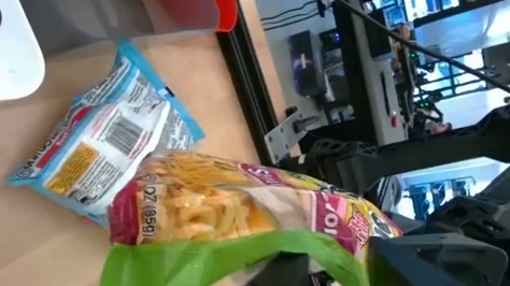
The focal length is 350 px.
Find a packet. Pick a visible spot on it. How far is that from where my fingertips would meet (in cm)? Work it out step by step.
Where the fingertips would meet: pixel (335, 248), depth ≈ 11.0 cm
Packet: pixel (126, 119), depth ≈ 28.0 cm
Forward = object depth - fingertip depth = 28.0 - 11.0 = 17.0 cm
Right of the fingertips ≈ -15.3 cm
Down from the fingertips ≈ -7.4 cm
Total distance = √(forward² + right² + down²) = √(17.0² + (-15.3)² + (-7.4)²) = 24.0 cm
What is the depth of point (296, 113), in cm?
68.5
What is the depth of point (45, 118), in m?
0.264
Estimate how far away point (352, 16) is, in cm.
83.9
